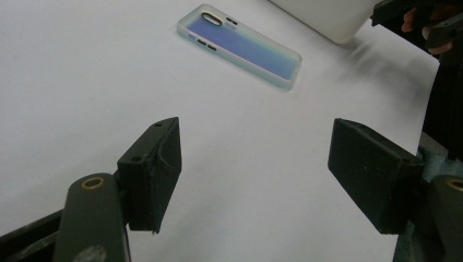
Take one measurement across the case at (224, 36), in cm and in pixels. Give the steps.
Real size ≈ 15.5 cm
Edges: (186, 15), (295, 75)
Apparent size = √((295 − 186)² + (75 − 15)²) = 124 px
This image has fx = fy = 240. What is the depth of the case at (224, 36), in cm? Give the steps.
Distance from the camera = focal length × real size / apparent size = 240 × 15.5 / 124 = 30.0 cm
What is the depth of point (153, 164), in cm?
7.2
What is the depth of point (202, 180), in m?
0.172
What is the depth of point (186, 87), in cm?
22.2
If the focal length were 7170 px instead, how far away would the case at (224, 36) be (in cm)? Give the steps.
Distance from the camera = focal length × real size / apparent size = 7170 × 15.5 / 124 = 896.2 cm
